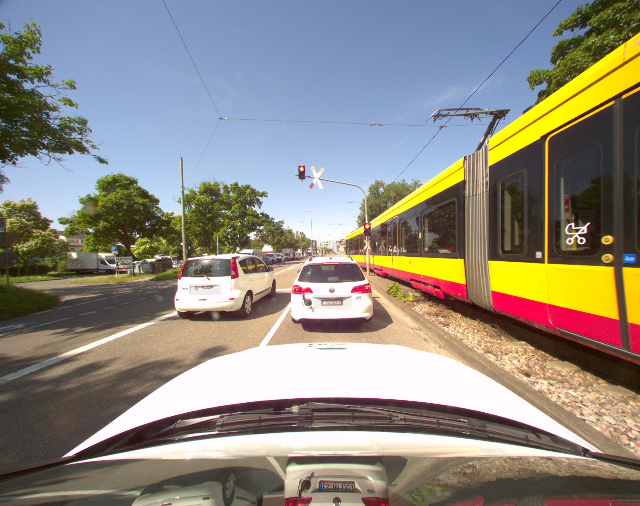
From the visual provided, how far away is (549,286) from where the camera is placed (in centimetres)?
297

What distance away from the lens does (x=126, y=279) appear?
64.0ft

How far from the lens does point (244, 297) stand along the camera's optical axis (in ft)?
18.4

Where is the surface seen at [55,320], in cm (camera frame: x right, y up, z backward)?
(-744, -187, -662)

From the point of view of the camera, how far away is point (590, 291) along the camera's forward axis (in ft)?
8.24

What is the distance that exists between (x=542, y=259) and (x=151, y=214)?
97.6 ft

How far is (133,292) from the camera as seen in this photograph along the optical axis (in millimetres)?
11770

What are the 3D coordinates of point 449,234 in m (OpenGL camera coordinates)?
(2.95, 0.39, -5.65)

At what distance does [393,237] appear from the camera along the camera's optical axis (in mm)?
9651

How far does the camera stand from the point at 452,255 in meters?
5.34

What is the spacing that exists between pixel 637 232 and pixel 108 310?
12.5 metres

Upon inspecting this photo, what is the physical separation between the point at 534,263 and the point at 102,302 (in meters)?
13.0

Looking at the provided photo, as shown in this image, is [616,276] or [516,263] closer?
[616,276]

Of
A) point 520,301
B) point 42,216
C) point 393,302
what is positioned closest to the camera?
point 520,301

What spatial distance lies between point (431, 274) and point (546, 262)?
3.45m

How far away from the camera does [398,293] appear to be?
7.09 meters

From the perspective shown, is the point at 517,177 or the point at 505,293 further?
the point at 517,177

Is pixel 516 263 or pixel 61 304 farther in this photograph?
pixel 61 304

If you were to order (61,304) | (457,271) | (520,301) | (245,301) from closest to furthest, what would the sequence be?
1. (520,301)
2. (457,271)
3. (245,301)
4. (61,304)

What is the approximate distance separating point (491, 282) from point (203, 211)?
27.2 meters

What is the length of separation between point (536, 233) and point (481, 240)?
112 cm

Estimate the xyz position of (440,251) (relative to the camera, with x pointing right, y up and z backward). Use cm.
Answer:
(290, -1, -598)

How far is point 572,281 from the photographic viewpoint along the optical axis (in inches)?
105
